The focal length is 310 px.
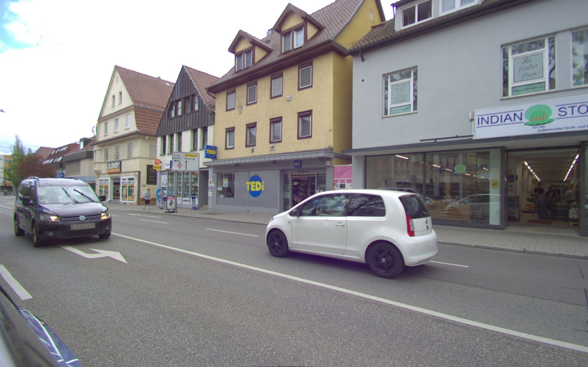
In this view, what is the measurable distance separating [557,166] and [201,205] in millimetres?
24944

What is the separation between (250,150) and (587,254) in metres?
16.4

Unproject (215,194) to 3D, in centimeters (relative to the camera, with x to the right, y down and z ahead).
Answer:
(-532, 83, 2210)

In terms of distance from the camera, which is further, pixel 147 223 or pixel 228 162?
pixel 228 162

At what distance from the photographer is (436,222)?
4518 millimetres

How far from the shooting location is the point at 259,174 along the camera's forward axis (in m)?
19.2

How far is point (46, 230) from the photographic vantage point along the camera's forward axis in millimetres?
8212

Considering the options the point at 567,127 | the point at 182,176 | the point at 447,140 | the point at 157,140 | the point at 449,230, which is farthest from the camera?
the point at 157,140

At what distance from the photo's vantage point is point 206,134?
24147mm

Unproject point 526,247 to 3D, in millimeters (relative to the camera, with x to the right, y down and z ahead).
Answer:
(6035, 1612, 7771)

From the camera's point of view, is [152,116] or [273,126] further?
[152,116]

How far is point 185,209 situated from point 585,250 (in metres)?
22.7

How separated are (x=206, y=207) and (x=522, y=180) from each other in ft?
68.0

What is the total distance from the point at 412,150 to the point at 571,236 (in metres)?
5.80

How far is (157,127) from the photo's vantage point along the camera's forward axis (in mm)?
32584

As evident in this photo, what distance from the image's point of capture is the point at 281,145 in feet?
59.1

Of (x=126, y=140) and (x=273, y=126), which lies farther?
(x=126, y=140)

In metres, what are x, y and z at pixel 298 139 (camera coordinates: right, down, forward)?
(0.49, -2.33, 17.21)

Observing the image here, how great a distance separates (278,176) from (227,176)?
6523 mm

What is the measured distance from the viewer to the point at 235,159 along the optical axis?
19.4 m

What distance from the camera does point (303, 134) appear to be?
17151 mm

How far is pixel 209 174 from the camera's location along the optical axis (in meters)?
24.5

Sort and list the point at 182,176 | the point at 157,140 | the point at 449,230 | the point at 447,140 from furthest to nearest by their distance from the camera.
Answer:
the point at 157,140, the point at 182,176, the point at 447,140, the point at 449,230
